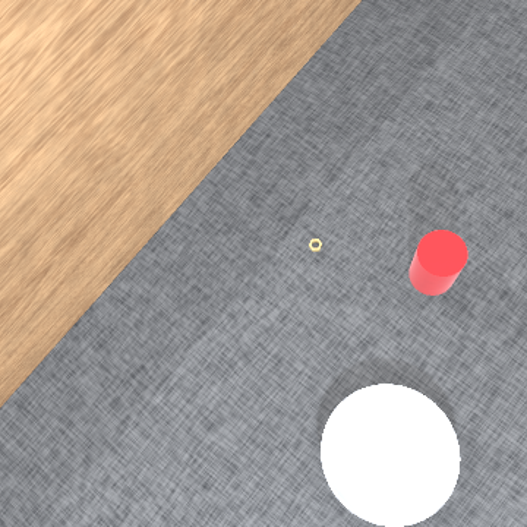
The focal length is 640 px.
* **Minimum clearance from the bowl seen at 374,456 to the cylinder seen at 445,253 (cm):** 11 centimeters
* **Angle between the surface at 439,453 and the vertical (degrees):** 51°
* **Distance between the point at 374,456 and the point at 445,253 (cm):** 21 centimeters
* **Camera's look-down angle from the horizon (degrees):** 72°
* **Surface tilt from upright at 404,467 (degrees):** 90°
